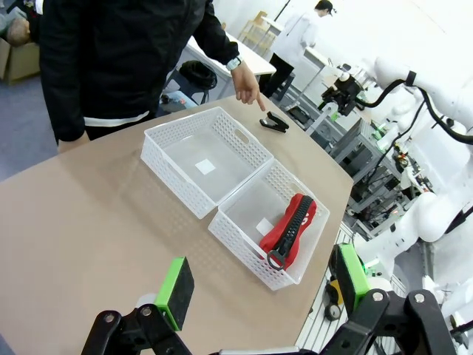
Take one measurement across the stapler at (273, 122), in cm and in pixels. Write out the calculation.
Real span ≈ 9.4 cm
Edge pixels: (265, 118), (287, 129)
Span in the image = √((287 - 265)² + (129 - 118)²) = 25 px
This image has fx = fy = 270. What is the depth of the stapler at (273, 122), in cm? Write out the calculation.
Distance from the camera = focal length · real span / span in the image = 270 · 9.4 / 25 = 101.5 cm
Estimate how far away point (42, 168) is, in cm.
41.5
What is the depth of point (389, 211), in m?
2.494
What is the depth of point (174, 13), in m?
0.500
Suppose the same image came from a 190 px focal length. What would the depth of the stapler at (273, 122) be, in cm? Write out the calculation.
Distance from the camera = focal length · real span / span in the image = 190 · 9.4 / 25 = 71.4 cm
